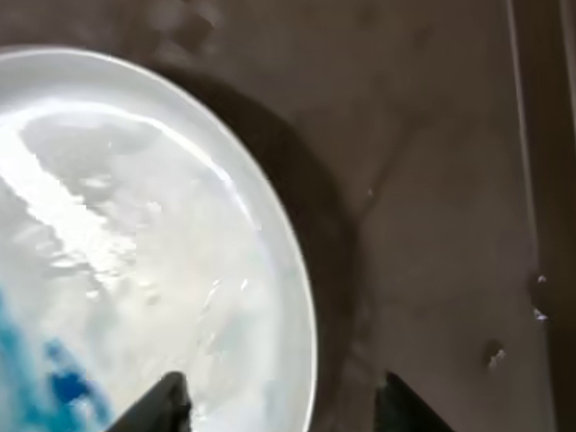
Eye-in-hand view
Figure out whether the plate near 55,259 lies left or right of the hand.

left

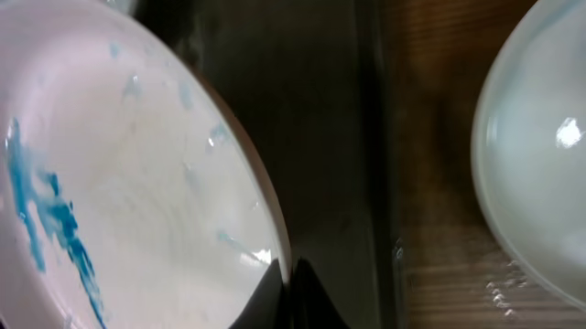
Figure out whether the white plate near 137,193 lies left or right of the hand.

left

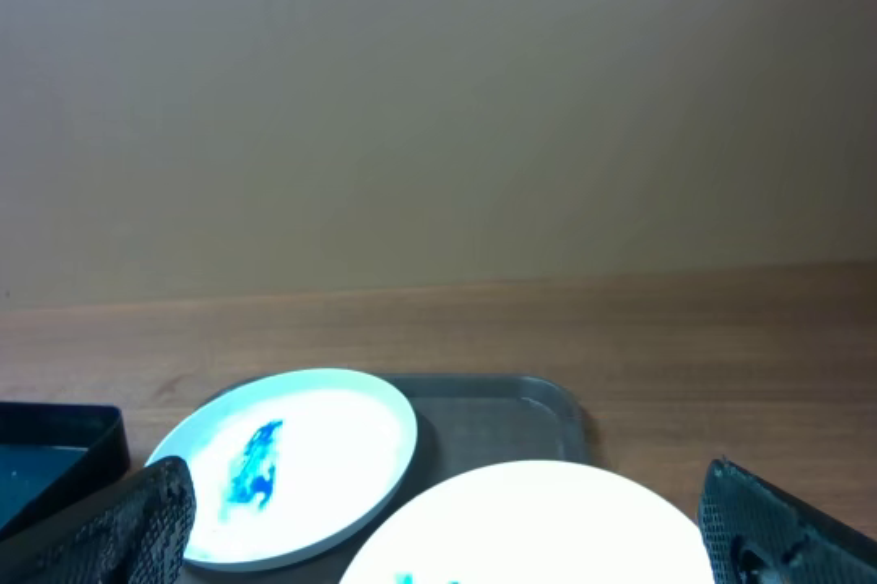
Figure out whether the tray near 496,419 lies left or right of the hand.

right

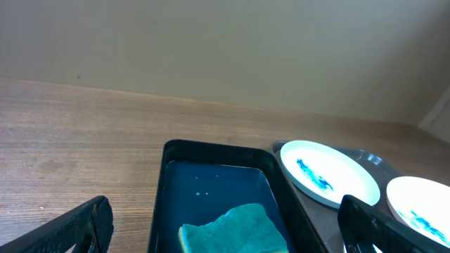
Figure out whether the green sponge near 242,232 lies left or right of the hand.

right

